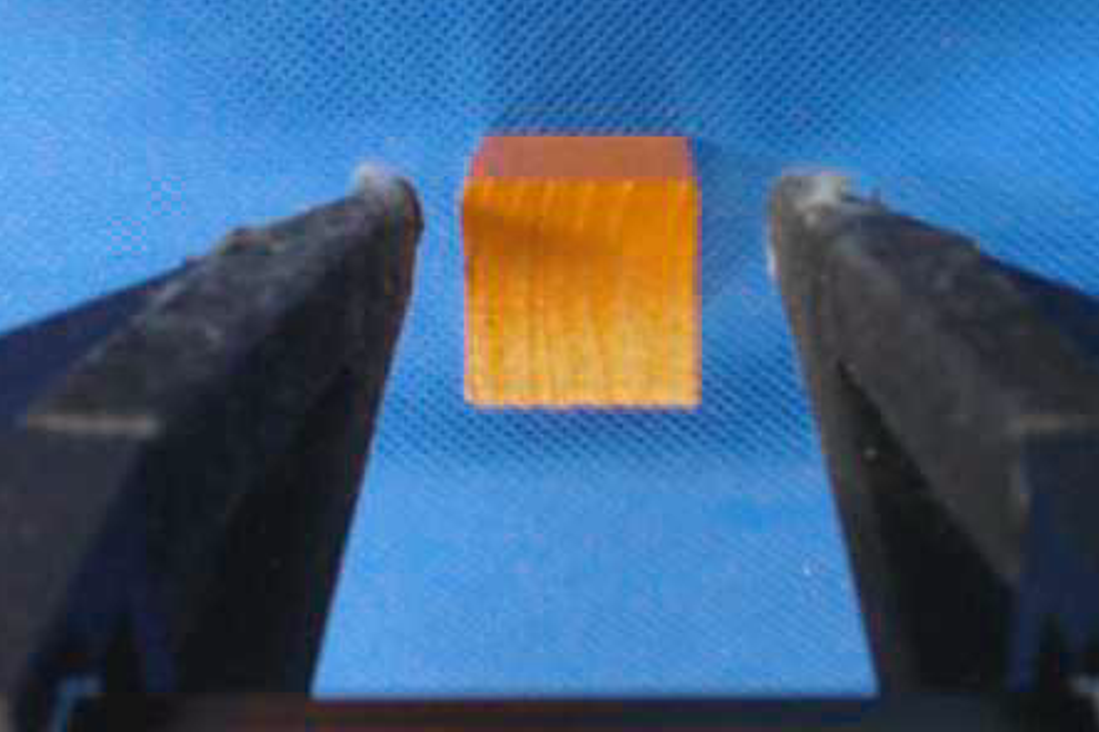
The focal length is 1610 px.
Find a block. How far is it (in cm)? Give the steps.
Location: (581, 271)
Edge pixels: (465, 271), (700, 271)
Size in the image = 700 − 465 = 235 px
Physical size ≈ 2.4 cm
Depth = focal length × physical size / size in the image = 1610 × 2.4 / 235 = 16.4 cm
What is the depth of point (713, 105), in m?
0.194
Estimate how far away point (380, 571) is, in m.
0.206
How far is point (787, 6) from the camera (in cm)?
19.1
